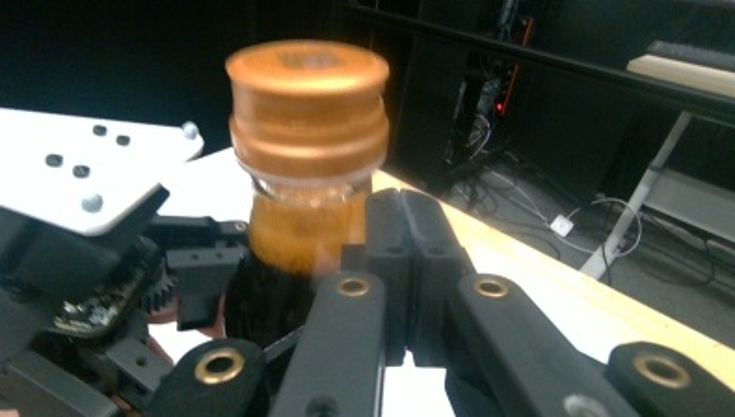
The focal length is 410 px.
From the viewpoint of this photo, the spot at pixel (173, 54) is 1.052 meters away.
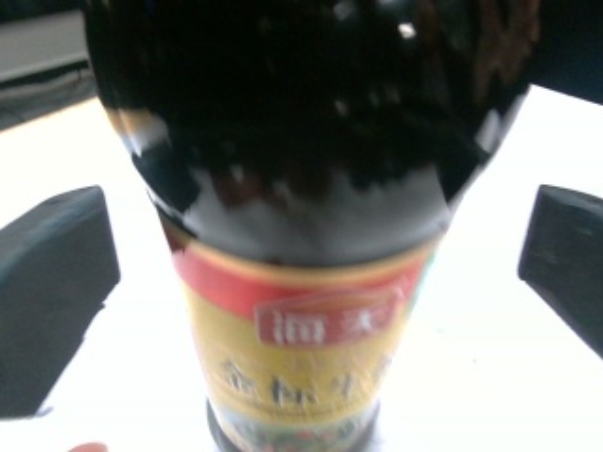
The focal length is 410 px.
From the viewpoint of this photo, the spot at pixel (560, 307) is 0.081 meters away.
